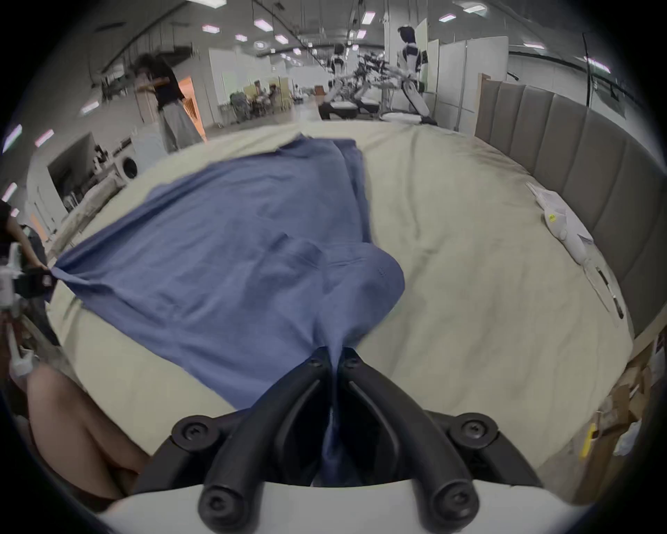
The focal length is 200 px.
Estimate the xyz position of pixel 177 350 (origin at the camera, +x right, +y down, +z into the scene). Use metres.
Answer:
(-0.129, 0.069, 0.121)

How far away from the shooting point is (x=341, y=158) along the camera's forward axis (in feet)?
1.035

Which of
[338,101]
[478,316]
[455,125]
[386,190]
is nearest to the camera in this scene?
[478,316]

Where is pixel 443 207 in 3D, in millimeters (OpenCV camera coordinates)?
(157, -84, 244)

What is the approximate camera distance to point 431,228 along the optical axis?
215 millimetres

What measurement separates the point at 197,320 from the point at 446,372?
20.1 cm

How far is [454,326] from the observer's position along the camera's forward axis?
138 millimetres

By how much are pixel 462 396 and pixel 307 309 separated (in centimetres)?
13.3

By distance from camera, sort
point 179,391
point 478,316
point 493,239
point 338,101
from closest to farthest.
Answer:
point 179,391 < point 478,316 < point 493,239 < point 338,101

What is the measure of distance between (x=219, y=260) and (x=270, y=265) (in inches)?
2.45

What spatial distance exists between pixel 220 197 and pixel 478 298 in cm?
38.3

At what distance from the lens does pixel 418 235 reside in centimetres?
20.7

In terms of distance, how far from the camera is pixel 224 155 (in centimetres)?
49.8

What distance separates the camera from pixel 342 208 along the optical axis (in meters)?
0.237

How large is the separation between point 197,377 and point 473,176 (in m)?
0.533

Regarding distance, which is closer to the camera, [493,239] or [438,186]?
[493,239]

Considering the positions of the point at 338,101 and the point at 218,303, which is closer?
the point at 218,303

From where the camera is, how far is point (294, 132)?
1.972ft

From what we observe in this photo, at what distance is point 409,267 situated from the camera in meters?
0.178

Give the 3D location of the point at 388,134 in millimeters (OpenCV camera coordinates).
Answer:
(179, -431, 535)

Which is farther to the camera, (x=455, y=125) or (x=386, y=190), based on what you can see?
(x=455, y=125)

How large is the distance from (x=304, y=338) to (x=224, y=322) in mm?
68

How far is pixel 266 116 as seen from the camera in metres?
4.830
